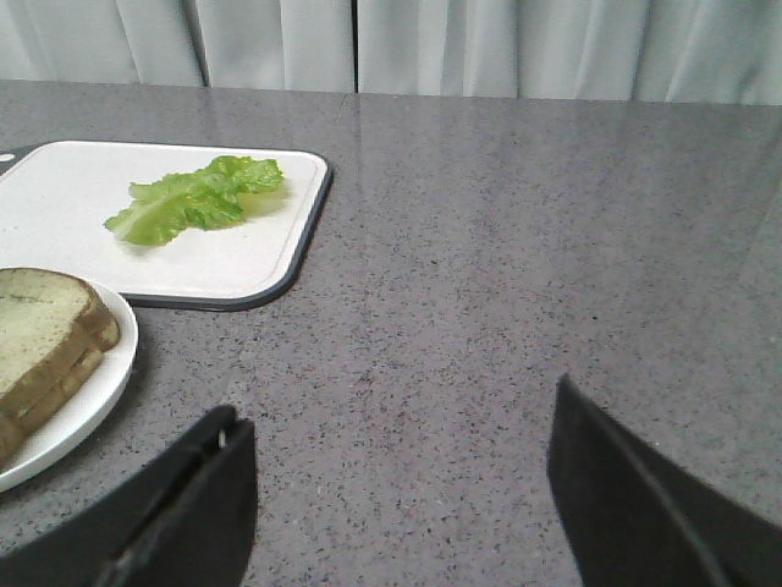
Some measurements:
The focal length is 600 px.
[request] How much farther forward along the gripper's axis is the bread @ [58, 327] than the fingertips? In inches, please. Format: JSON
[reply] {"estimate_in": 8.8}
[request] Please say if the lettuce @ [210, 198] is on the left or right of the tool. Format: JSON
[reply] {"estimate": "left"}
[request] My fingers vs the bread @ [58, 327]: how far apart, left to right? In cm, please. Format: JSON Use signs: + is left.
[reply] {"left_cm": 19.8}
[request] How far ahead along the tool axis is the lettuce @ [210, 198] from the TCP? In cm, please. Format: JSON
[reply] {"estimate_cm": 40.2}
